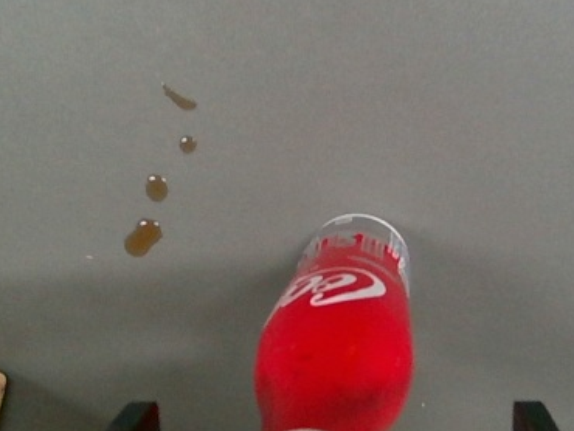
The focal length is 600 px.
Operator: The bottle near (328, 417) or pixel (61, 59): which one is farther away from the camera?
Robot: In this photo, of the bottle near (328, 417) and pixel (61, 59), the more distant one is pixel (61, 59).
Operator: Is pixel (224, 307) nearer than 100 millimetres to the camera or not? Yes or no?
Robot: no
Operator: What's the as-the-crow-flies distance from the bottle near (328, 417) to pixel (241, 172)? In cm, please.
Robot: The vector from the bottle near (328, 417) to pixel (241, 172) has a length of 17 centimetres.
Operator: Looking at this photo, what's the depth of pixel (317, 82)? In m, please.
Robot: The depth of pixel (317, 82) is 0.28 metres.
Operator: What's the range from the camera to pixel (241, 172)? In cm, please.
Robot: The z-distance from the camera to pixel (241, 172) is 30 centimetres.
